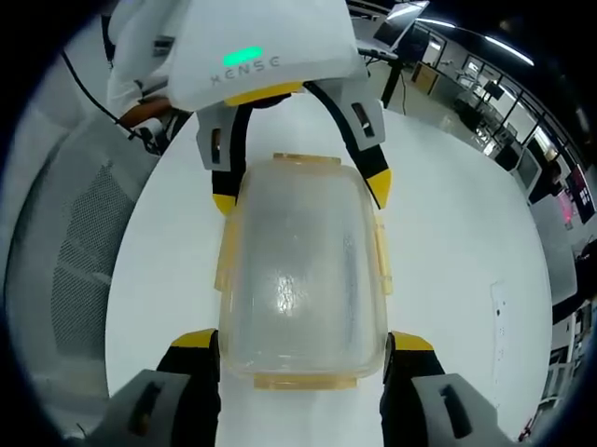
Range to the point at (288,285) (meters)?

approximately 0.149 m

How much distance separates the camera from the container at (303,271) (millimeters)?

approximately 154 mm

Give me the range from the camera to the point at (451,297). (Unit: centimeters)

approximately 19.6 cm

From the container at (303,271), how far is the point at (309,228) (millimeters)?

approximately 38 mm

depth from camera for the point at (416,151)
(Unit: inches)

approximately 12.6 in

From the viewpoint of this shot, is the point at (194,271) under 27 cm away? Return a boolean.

true

